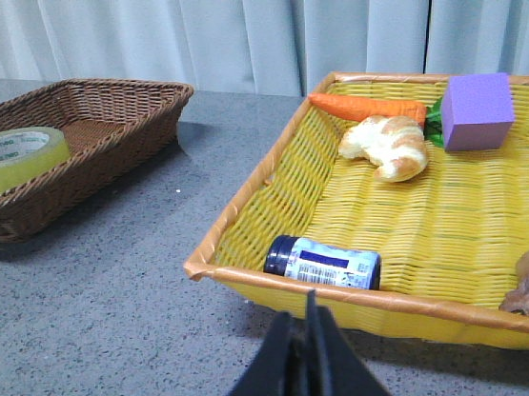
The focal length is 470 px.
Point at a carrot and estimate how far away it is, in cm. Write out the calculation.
Location: (366, 105)
Edge pixels: (313, 104), (425, 114)
Size in pixels = √((425 - 313)² + (114 - 104)²) = 112 px
Physical size ≈ 12.9 cm
Depth = focal length × physical size / size in pixels = 470 × 12.9 / 112 = 54.1 cm
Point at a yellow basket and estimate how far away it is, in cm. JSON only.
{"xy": [413, 229], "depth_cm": 42.4}
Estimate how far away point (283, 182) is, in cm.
44.9
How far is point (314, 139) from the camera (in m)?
0.52
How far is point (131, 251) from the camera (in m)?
0.44
